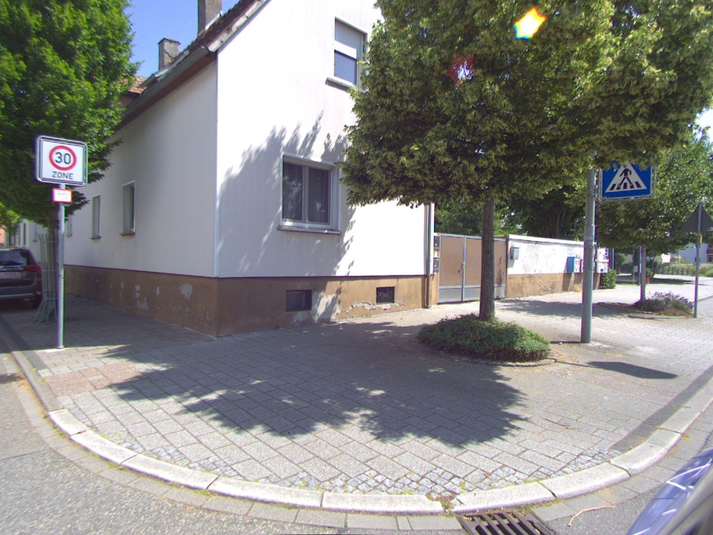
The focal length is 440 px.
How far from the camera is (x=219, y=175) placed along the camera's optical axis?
7.21m

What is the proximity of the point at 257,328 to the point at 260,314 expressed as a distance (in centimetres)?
23

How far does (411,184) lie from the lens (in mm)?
6063

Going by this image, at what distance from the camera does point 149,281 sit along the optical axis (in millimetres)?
9643

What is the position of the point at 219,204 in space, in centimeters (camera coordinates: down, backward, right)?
(-100, -723, -230)

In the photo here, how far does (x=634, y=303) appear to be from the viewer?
14.2 metres

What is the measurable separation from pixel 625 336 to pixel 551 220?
17.4m

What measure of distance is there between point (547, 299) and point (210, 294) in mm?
10867

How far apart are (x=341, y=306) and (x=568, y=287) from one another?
40.1ft

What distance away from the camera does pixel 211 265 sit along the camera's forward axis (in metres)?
7.35

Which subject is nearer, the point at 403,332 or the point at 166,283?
the point at 403,332

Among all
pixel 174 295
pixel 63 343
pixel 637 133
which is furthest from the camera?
pixel 174 295

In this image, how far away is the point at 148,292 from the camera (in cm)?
968

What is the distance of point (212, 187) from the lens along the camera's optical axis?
7323 millimetres

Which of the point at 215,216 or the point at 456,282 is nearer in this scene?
the point at 215,216

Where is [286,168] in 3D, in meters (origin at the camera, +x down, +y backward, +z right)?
(-1.84, -8.47, -1.36)

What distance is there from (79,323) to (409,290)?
727 cm

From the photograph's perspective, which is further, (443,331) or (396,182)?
(443,331)

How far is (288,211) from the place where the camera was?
855 centimetres

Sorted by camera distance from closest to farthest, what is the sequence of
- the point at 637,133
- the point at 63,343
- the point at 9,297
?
the point at 637,133, the point at 63,343, the point at 9,297

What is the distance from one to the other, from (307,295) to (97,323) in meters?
4.28

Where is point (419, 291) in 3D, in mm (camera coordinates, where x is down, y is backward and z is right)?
(564, -11129, 1550)

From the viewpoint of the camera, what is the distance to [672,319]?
11657 millimetres
